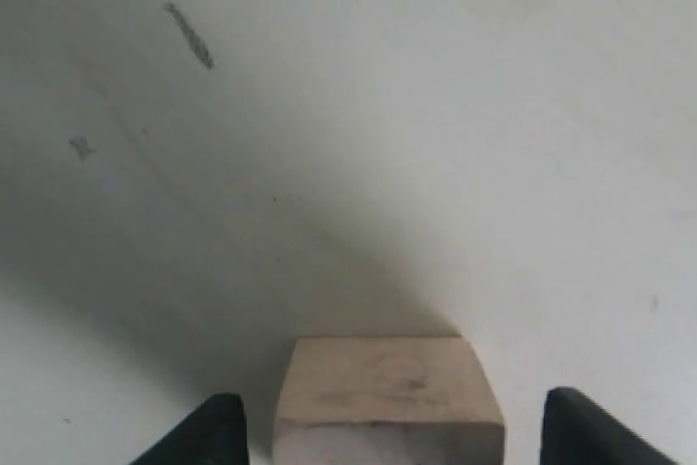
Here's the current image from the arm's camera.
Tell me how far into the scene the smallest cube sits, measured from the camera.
around 0.103 m
